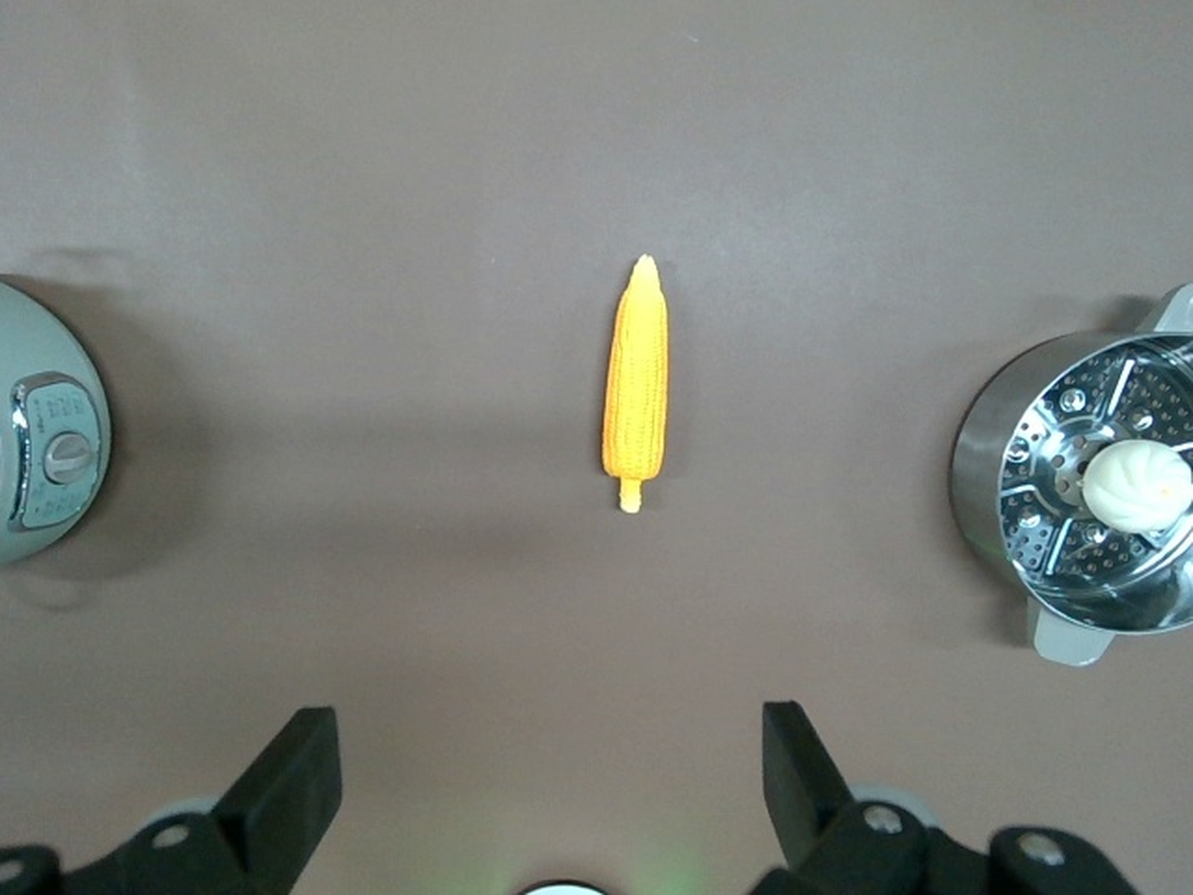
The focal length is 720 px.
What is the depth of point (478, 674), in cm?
66.6
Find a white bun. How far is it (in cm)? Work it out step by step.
Location: (1141, 481)
Opposite edges: (1137, 439), (1137, 532)
Size in pixels = 532 − 439 = 93 px
Actual size ≈ 7.6 cm
Distance from the camera = focal length × actual size ÷ size in pixels = 720 × 7.6 ÷ 93 = 58.8 cm
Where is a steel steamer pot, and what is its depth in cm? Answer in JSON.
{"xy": [998, 468], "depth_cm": 55.3}
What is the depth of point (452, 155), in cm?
58.3
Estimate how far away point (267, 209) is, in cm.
59.5
